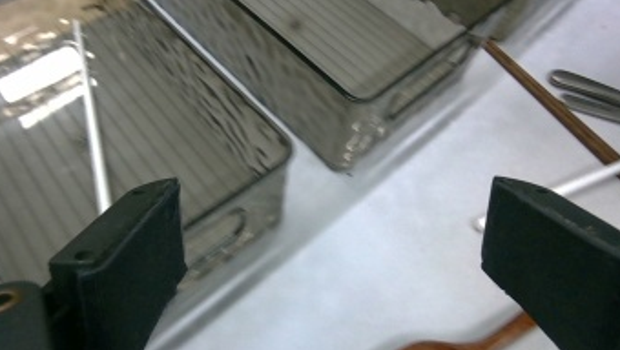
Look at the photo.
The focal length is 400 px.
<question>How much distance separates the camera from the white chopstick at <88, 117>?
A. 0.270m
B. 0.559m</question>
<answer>A. 0.270m</answer>
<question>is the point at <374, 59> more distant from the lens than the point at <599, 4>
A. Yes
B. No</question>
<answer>B. No</answer>
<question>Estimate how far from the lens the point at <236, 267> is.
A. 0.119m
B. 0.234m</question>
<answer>B. 0.234m</answer>
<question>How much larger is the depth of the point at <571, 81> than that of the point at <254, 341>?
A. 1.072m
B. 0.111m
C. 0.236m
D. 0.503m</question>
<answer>B. 0.111m</answer>
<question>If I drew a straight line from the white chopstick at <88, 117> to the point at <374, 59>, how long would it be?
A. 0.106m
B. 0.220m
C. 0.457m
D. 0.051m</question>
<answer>B. 0.220m</answer>
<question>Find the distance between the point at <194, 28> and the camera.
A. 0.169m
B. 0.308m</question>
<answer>B. 0.308m</answer>
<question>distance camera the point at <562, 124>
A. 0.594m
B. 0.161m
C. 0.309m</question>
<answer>C. 0.309m</answer>
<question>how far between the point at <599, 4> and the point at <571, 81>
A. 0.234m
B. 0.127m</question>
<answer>B. 0.127m</answer>
